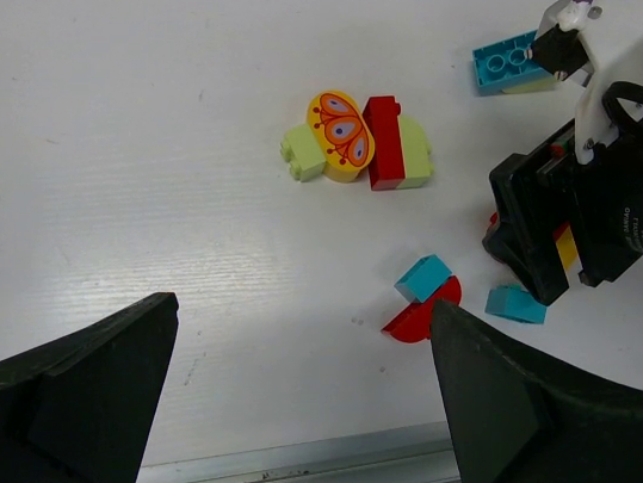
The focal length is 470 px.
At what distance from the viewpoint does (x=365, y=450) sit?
1.128ft

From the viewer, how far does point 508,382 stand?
0.284ft

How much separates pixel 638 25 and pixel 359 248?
0.702 ft

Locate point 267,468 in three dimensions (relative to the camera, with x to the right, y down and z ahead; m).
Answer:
(-0.039, 0.166, 0.336)

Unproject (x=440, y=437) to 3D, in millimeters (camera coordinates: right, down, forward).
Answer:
(90, 148, 350)

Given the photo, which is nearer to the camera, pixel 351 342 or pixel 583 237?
pixel 583 237

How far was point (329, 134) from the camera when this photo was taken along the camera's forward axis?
338 mm

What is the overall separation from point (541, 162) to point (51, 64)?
0.353 metres

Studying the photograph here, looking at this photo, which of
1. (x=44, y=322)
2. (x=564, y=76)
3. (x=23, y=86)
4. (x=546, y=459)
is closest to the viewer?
(x=546, y=459)

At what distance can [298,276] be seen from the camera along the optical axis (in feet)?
1.160

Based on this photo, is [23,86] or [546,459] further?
[23,86]

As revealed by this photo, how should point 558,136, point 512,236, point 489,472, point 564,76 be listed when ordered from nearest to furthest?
point 489,472
point 564,76
point 558,136
point 512,236

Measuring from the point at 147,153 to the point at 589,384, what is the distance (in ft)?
1.120

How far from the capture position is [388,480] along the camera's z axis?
0.345 metres

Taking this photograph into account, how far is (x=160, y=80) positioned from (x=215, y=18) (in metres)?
0.067

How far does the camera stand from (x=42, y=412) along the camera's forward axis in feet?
0.255

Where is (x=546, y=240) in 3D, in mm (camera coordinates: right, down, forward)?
(131, -1, 272)

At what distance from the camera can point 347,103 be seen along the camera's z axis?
1.126 ft

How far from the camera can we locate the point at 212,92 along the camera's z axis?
0.367 meters

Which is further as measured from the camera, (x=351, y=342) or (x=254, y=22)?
(x=254, y=22)

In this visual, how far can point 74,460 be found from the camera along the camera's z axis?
8.8 cm

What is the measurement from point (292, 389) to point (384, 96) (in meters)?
0.226

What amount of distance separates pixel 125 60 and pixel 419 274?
277 millimetres
